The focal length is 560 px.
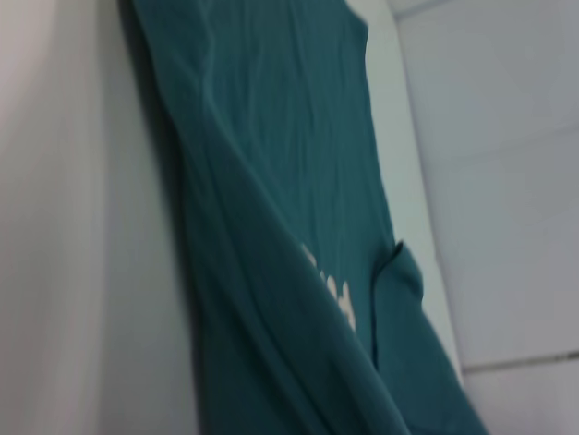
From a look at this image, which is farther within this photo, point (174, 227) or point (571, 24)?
point (571, 24)

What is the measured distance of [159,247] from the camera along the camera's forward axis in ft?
0.869

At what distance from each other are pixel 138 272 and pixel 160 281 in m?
0.015

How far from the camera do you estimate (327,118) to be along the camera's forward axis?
0.572 meters

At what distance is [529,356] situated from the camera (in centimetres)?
90.1

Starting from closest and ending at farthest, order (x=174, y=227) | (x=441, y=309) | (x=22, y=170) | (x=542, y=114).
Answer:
1. (x=22, y=170)
2. (x=174, y=227)
3. (x=441, y=309)
4. (x=542, y=114)

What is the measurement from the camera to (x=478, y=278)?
0.980 metres

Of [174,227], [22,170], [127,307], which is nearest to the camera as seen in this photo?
[22,170]

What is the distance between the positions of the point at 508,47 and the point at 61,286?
1.094 m

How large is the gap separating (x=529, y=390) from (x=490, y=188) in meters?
0.352

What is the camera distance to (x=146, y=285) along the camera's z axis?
9.82 inches

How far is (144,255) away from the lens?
0.253 m

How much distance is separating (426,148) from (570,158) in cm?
25.3

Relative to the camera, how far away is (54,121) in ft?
0.733

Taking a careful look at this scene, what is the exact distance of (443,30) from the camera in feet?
3.896

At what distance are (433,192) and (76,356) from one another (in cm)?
94.3

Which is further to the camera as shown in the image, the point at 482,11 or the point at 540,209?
the point at 482,11

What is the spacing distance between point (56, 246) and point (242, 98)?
0.210m

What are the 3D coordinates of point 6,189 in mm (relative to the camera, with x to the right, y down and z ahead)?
(-97, -10, 194)

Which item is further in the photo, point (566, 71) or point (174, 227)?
point (566, 71)

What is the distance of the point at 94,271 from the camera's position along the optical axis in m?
0.223

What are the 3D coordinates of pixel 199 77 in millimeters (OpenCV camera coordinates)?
(-50, -78, 314)

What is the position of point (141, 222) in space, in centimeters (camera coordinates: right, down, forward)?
(-6.8, 0.2, 25.8)
